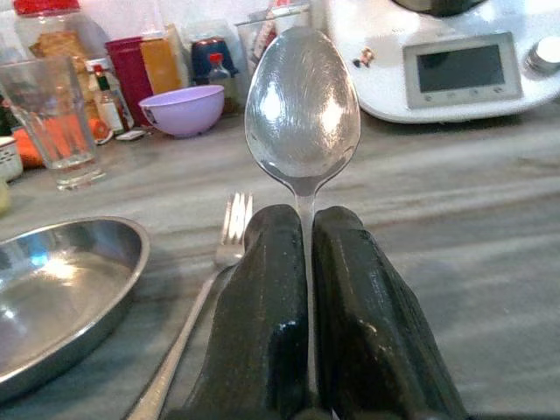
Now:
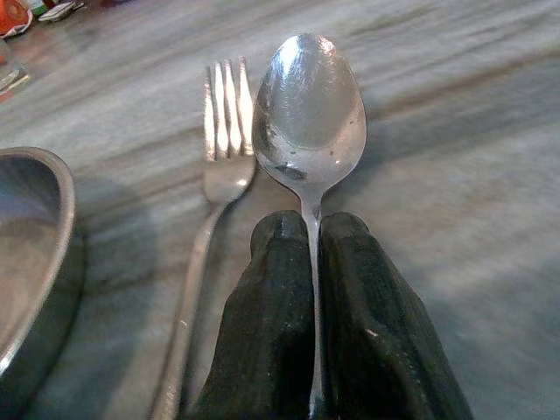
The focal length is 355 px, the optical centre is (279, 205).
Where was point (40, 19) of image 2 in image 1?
[117, 138]
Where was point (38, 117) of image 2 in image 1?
[109, 202]
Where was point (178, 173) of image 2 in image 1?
[200, 248]
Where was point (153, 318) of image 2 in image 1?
[173, 316]
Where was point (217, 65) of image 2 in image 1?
[237, 193]
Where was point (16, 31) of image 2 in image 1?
[97, 141]
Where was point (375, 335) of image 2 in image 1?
on the gripper
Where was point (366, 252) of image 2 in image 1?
on the gripper
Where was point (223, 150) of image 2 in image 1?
[230, 238]
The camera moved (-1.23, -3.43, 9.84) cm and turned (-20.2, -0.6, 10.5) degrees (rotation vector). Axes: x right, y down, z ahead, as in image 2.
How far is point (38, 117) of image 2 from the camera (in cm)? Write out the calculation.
Match in image 1: (109, 202)
Lens distortion: small
Corrected for the turn = (109, 202) rotated by (20.2, 0.6, -10.5) degrees = (95, 106)
Disparity in x = 95 - 38 = 57 px
Pixels from centre = 95 - 279 = -184 px
Depth = (focal length * move right - pixels from centre * move ahead) / disparity = (355 * (-1.23) - (-184) * 9.84) / 57 = (-436.65 - (-1810.56)) / 57 = 1373.91 / 57 = 24.1 cm
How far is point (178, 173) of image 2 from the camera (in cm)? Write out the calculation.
Match in image 1: (200, 248)
Lens distortion: small
Corrected for the turn = (200, 248) rotated by (20.2, 0.6, -10.5) degrees = (201, 136)
Disparity in y = 136 - 173 = -37 px
Pixels from centre = 136 - 205 = -69 px
Depth = (focal length * move down - pixels from centre * move ahead) / disparity = (355 * (-3.43) - (-69) * 9.84) / (-37) = (-1217.65 - (-678.96)) / (-37) = -538.69 / (-37) = 14.6 cm
